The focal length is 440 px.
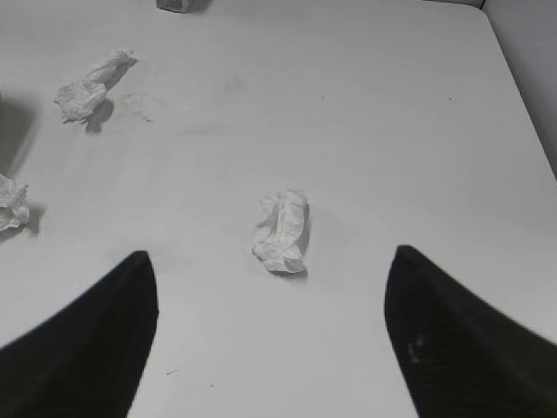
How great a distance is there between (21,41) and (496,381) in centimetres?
59.9

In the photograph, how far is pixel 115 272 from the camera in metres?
0.104

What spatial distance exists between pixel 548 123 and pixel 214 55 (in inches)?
15.17

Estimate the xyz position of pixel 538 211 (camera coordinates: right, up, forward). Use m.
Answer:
(0.235, -0.002, 0.405)

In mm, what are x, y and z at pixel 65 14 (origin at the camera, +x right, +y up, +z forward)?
(-266, 244, 552)

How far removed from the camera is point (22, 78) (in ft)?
1.567

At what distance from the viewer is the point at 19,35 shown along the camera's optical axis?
1.714 ft

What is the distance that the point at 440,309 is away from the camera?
0.296ft

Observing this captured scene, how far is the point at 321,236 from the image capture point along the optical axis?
1.242 ft

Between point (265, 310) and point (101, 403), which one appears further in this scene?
point (265, 310)

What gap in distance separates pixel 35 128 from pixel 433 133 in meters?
0.398

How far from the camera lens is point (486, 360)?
0.238ft

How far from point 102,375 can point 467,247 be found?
1.147ft

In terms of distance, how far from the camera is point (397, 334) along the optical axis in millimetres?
116

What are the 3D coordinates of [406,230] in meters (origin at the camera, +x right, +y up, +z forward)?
(0.110, -0.019, 0.386)

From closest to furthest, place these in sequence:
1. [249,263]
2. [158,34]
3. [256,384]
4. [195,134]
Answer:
[256,384] → [249,263] → [195,134] → [158,34]

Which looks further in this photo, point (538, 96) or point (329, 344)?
point (538, 96)

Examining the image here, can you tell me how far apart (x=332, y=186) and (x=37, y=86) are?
1.082 ft

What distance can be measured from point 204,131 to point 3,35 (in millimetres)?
290

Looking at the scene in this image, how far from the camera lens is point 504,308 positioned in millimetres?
347

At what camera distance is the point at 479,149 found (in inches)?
17.65

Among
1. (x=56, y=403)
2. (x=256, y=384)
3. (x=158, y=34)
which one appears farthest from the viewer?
(x=158, y=34)
